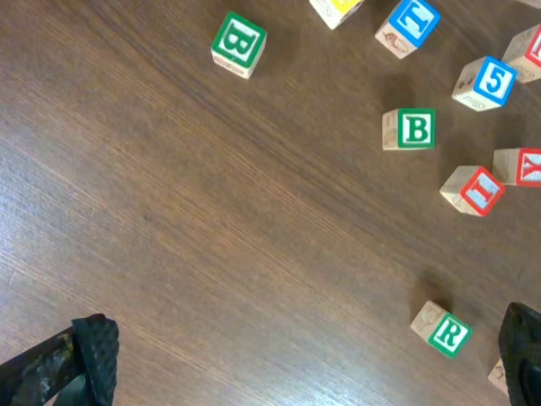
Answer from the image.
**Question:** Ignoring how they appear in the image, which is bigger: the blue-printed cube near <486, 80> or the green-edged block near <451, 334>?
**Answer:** blue-printed cube

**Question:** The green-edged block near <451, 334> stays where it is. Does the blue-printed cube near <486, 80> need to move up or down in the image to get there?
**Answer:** down

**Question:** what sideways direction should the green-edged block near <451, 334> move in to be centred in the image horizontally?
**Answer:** left

